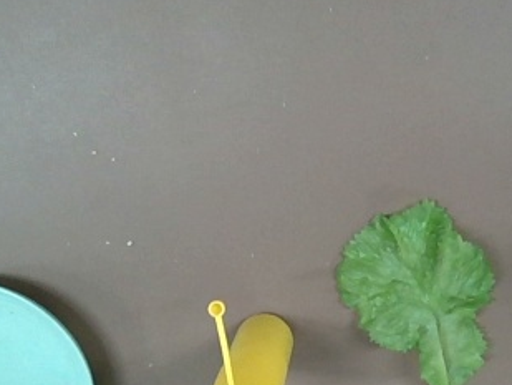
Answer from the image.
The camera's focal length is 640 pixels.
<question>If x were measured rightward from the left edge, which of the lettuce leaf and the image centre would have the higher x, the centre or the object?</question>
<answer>the object</answer>
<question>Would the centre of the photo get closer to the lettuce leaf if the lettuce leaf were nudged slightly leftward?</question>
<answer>yes</answer>
